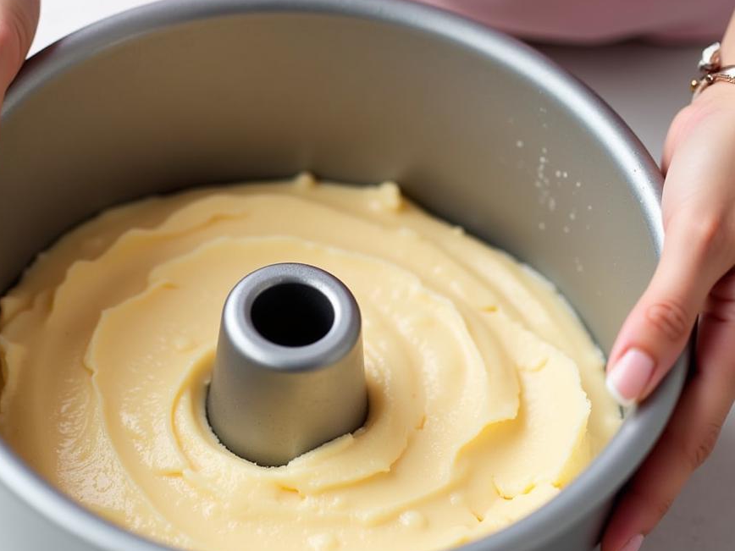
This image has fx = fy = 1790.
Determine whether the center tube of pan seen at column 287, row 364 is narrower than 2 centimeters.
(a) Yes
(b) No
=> b
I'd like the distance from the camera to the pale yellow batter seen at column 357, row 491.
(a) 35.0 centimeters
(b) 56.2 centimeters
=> b
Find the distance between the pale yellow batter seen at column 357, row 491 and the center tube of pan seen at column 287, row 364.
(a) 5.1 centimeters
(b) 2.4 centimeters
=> a
